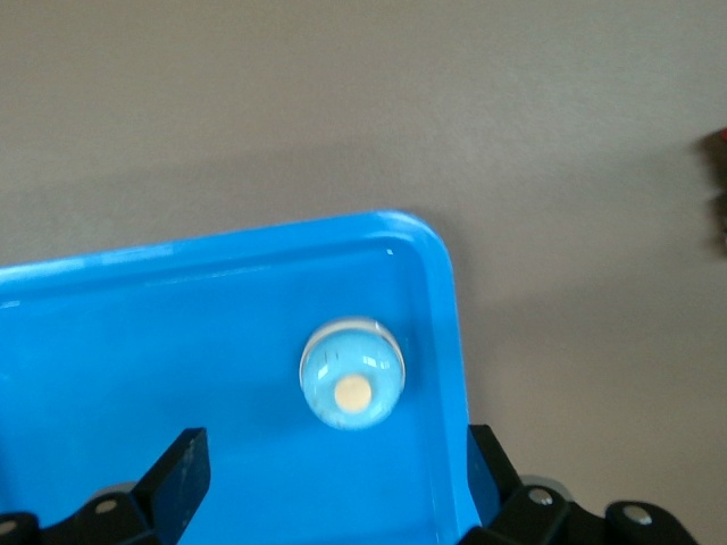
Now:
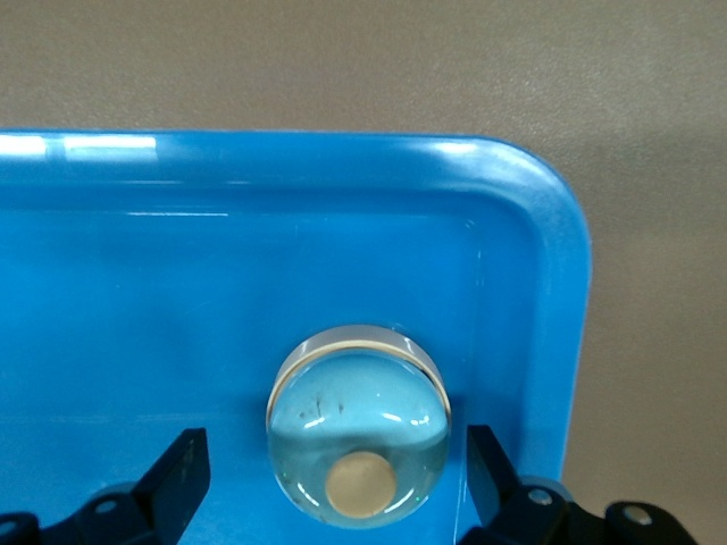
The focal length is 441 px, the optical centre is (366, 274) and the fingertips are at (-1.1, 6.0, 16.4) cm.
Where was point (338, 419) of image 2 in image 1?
[336, 362]
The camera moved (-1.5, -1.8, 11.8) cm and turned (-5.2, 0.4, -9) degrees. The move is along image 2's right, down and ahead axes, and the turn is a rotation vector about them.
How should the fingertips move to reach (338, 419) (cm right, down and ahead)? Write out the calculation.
In image 1: (336, 362)
Lens distortion: small
With the camera's turn undone = (336, 362) rotated by (5.2, -0.4, 9) degrees = (323, 315)
Disparity in y = 315 - 419 = -104 px
Pixels from centre = 315 - 274 = 41 px
Depth = (focal length × move down - pixels from centre × move ahead) / disparity = (441 × (-1.8) - 41 × 11.8) / (-104) = (-793.8 - 483.8) / (-104) = -1277.6 / (-104) = 12.3 cm
Right of the camera = (x - centre x) × depth / focal length = (338 - 366) × 12.3 / 441 = -0.8 cm
Down from the camera = (y - centre y) × depth / focal length = (419 - 274) × 12.3 / 441 = 4.0 cm
From the fingertips = (right, down, depth) - fingertips = (-0.8, 4.0, 12.3) - (-1.1, 6.0, 16.4) = (0.3, -2.0, -4.1) cm
Would the fingertips close on that exact spot? no
